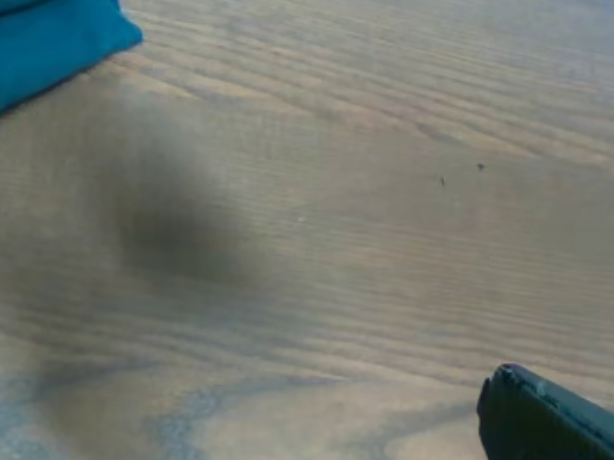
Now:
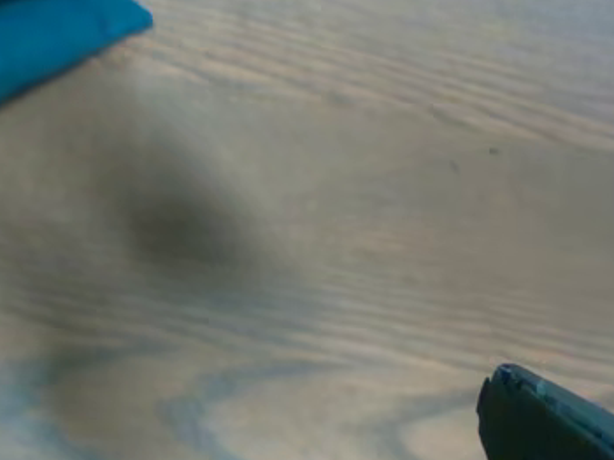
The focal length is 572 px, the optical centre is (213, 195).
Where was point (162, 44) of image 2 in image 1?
[152, 59]
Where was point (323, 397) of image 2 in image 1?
[312, 413]
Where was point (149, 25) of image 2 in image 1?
[139, 40]
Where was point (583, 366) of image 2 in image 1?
[569, 380]
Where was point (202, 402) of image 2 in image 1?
[191, 420]
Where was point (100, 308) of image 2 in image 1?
[89, 325]
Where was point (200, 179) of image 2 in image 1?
[190, 195]
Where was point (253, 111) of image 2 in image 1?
[242, 126]
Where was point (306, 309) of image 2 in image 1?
[294, 325]
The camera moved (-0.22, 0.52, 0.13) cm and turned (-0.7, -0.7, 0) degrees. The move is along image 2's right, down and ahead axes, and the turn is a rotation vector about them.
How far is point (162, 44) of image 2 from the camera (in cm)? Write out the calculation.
In image 1: (152, 59)
Lens distortion: small
Without the rotation = (152, 59) rotated by (0.7, 0.7, 0) degrees = (159, 52)
Shift in y = 52 - 44 = 8 px, too small to triangulate
Depth by eye: about 39.9 cm
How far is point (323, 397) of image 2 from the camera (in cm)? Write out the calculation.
In image 1: (312, 413)
Lens distortion: small
Without the rotation = (312, 413) rotated by (0.7, 0.7, 0) degrees = (319, 405)
Shift in y = 405 - 397 = 8 px, too small to triangulate
Depth by eye: about 31.1 cm
